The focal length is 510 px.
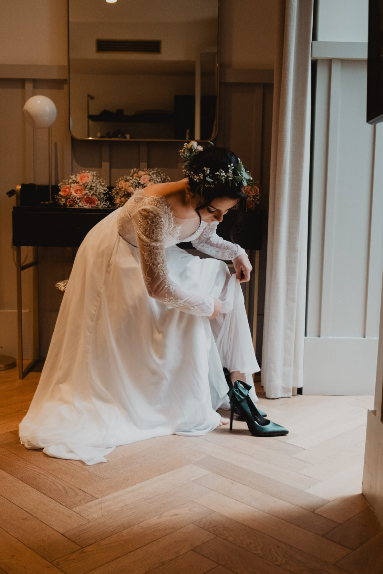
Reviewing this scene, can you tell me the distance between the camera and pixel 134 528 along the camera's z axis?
4.80ft

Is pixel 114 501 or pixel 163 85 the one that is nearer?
pixel 114 501

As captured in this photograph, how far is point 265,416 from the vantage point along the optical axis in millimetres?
2340

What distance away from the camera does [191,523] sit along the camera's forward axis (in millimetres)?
1487

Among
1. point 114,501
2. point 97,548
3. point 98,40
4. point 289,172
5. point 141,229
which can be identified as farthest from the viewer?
point 98,40

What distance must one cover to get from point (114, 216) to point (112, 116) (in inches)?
39.5

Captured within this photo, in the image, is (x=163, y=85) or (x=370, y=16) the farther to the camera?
(x=163, y=85)

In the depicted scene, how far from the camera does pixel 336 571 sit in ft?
4.18

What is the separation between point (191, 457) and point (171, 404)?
0.95 ft

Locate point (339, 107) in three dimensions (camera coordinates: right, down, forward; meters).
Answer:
(0.76, -0.93, 2.61)

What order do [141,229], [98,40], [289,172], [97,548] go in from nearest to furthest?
[97,548]
[141,229]
[289,172]
[98,40]

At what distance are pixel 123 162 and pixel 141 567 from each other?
2.45 m

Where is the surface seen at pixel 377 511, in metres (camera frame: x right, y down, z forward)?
(0.57, 0.69, 1.54)

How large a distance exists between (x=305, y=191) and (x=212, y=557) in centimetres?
181

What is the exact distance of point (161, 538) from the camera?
1417 millimetres

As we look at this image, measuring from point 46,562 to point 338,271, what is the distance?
6.45 ft

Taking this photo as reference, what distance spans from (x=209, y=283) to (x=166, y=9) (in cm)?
181

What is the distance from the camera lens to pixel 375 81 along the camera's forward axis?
4.85 feet

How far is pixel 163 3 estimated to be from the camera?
302 centimetres

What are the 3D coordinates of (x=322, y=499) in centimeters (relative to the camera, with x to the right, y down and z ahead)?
(43, 69, 164)

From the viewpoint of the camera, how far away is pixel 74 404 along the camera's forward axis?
6.72 ft

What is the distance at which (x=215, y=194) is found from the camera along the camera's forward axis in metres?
1.92
